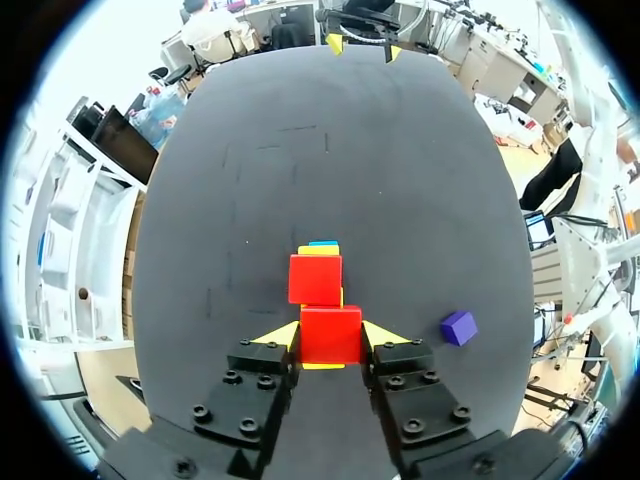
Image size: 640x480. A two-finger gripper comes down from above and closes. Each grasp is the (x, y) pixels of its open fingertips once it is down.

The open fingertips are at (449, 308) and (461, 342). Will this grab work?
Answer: Yes

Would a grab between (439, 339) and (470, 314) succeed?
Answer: Yes

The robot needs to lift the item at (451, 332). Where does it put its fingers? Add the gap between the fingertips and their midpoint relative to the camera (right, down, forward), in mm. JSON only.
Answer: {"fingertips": [[439, 355], [471, 300]], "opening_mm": 80, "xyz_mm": [156, 103, 211]}

